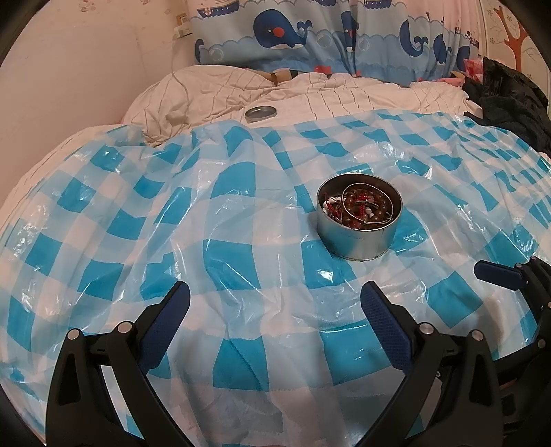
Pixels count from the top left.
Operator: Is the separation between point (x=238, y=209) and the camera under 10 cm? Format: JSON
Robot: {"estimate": false}
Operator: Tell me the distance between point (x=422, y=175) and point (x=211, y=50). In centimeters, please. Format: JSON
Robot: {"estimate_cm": 100.5}
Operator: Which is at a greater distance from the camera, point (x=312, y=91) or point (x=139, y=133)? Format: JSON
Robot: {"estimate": "point (x=312, y=91)"}
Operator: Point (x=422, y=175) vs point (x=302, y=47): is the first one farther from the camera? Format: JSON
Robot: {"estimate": false}
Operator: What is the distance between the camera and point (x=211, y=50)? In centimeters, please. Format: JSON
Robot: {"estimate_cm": 70.9}
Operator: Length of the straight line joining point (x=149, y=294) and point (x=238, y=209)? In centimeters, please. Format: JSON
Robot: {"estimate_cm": 14.9}
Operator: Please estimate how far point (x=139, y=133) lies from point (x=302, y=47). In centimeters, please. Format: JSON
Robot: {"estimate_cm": 81.4}
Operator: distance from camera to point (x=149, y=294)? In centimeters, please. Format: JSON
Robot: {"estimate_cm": 21.1}
